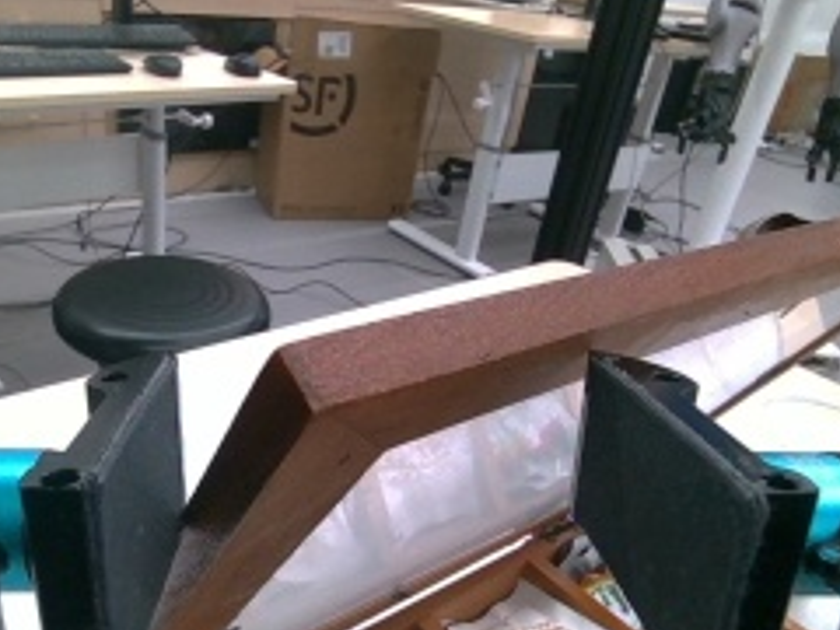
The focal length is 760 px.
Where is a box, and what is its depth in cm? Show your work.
Location: (344, 131)
Endpoints: (267, 108), (422, 134)
Apparent span = sqrt((422 - 267)**2 + (134 - 108)**2) = 157 px
Actual span ~ 55.9 cm
Depth = focal length * actual span / apparent span = 760 * 55.9 / 157 = 270.6 cm
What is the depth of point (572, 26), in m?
2.260
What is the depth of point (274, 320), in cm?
200.3
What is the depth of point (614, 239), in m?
2.612
